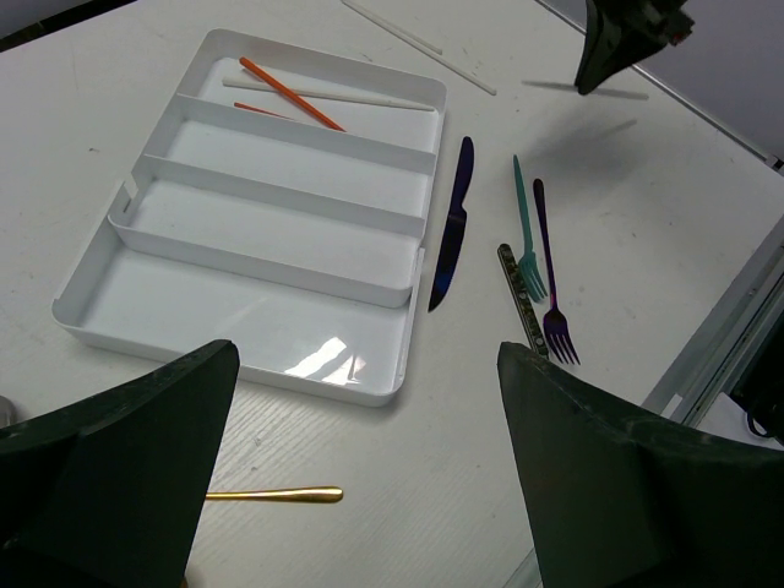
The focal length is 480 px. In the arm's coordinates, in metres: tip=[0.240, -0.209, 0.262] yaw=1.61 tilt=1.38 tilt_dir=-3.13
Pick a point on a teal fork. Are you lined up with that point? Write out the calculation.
Teal fork: pixel (532, 278)
Going straight down, the gripper lands at: (329, 471)
Offset right in the image ≈ 0.184 m
Offset up in the image ≈ 0.180 m
Image right, in the arm's axes = (cos(yaw), sin(yaw)) = (cos(1.61), sin(1.61)) = (-0.039, 0.999)
Image up, in the arm's axes = (-sin(yaw), cos(yaw)) = (-0.999, -0.039)
Move = offset right · image right + offset up · image up = 0.184 · (-0.039, 0.999) + 0.180 · (-0.999, -0.039) = (-0.187, 0.177) m
Target = tip + move = (0.240, -0.209) + (-0.187, 0.177) = (0.053, -0.032) m
Distance to move = √((-0.187)² + 0.177²) = 0.257 m
Lined up (within 0.02 m)? 0.257 ≥ 0.02, so no
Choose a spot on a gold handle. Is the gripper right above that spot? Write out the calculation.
Gold handle: pixel (320, 495)
Going straight down, the gripper lands at: (329, 471)
Offset right in the image ≈ -0.007 m
Offset up in the image ≈ -0.017 m
Image right, in the arm's axes = (cos(yaw), sin(yaw)) = (cos(1.61), sin(1.61)) = (-0.039, 0.999)
Image up, in the arm's axes = (-sin(yaw), cos(yaw)) = (-0.999, -0.039)
Move = offset right · image right + offset up · image up = -0.007 · (-0.039, 0.999) + (-0.017) · (-0.999, -0.039) = (0.017, -0.006) m
Target = tip + move = (0.240, -0.209) + (0.017, -0.006) = (0.257, -0.215) m
Distance to move = √(0.017² + (-0.006)²) = 0.018 m
Lined up (within 0.02 m)? 0.018 < 0.02, so yes
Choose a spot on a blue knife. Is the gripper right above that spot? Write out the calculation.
Blue knife: pixel (456, 219)
Going straight down, the gripper lands at: (329, 471)
Offset right in the image ≈ 0.112 m
Offset up in the image ≈ 0.241 m
Image right, in the arm's axes = (cos(yaw), sin(yaw)) = (cos(1.61), sin(1.61)) = (-0.039, 0.999)
Image up, in the arm's axes = (-sin(yaw), cos(yaw)) = (-0.999, -0.039)
Move = offset right · image right + offset up · image up = 0.112 · (-0.039, 0.999) + 0.241 · (-0.999, -0.039) = (-0.245, 0.102) m
Target = tip + move = (0.240, -0.209) + (-0.245, 0.102) = (-0.005, -0.107) m
Distance to move = √((-0.245)² + 0.102²) = 0.265 m
Lined up (within 0.02 m)? 0.265 ≥ 0.02, so no
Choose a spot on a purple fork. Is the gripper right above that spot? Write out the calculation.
Purple fork: pixel (556, 330)
Going straight down, the gripper lands at: (329, 471)
Offset right in the image ≈ 0.201 m
Offset up in the image ≈ 0.128 m
Image right, in the arm's axes = (cos(yaw), sin(yaw)) = (cos(1.61), sin(1.61)) = (-0.039, 0.999)
Image up, in the arm's axes = (-sin(yaw), cos(yaw)) = (-0.999, -0.039)
Move = offset right · image right + offset up · image up = 0.201 · (-0.039, 0.999) + 0.128 · (-0.999, -0.039) = (-0.136, 0.196) m
Target = tip + move = (0.240, -0.209) + (-0.136, 0.196) = (0.104, -0.013) m
Distance to move = √((-0.136)² + 0.196²) = 0.239 m
Lined up (within 0.02 m)? 0.239 ≥ 0.02, so no
